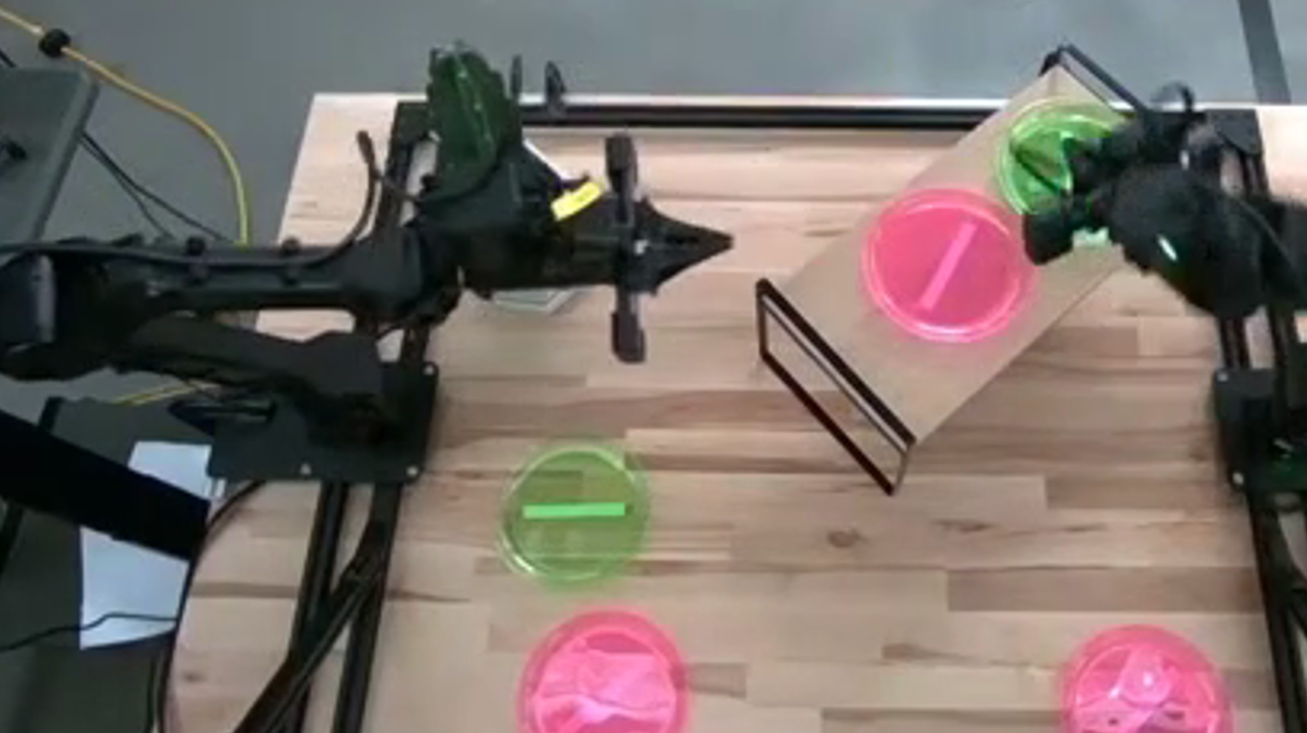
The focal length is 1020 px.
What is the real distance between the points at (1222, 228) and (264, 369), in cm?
75.3
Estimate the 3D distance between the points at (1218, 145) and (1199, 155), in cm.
1.9
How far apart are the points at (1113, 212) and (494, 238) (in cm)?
47.6
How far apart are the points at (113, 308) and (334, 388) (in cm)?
21.9
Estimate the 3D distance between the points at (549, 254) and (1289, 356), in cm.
65.7
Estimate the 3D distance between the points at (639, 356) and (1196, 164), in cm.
47.1
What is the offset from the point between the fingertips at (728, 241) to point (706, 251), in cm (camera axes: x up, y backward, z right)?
-0.8, 1.1, -1.7
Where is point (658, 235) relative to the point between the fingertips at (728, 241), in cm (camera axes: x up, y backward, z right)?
0.5, 1.5, -5.5
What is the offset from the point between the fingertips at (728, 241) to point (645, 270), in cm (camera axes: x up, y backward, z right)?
-2.4, 3.7, -6.2
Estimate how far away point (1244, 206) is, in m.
0.73
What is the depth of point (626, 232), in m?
0.83
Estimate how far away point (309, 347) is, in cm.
89.2
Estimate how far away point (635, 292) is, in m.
0.82
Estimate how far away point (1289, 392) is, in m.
0.91
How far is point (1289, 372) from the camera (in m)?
0.92
